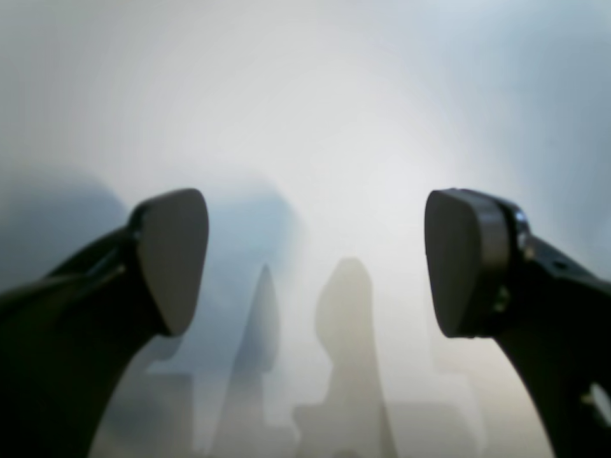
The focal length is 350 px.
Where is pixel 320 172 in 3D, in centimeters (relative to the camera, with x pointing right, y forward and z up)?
(0.8, 18.2, 3.0)

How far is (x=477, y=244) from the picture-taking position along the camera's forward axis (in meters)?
0.068

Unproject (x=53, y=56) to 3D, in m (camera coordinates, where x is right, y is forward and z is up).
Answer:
(-0.145, 0.205, 0.099)

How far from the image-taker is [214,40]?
7.85 inches

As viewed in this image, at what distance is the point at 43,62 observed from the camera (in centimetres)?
20.5

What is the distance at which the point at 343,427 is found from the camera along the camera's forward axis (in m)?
0.160

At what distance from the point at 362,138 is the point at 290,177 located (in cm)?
4.4

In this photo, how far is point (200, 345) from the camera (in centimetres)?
17.2

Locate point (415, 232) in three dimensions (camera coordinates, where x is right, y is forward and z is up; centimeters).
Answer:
(5.6, 17.3, -0.2)

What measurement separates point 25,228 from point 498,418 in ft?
0.845

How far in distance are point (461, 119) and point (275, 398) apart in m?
0.171

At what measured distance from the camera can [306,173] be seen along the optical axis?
18.3 centimetres

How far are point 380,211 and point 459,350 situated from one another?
3.05 inches

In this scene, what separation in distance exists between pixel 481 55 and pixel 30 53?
25.6 cm

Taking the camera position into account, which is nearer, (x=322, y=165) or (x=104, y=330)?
(x=104, y=330)

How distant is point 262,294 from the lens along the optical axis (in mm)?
173

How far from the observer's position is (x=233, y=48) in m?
0.198

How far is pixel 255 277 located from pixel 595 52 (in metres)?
0.220

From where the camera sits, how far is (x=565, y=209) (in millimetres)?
169

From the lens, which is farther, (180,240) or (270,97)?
(270,97)

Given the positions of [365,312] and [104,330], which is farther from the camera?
[365,312]
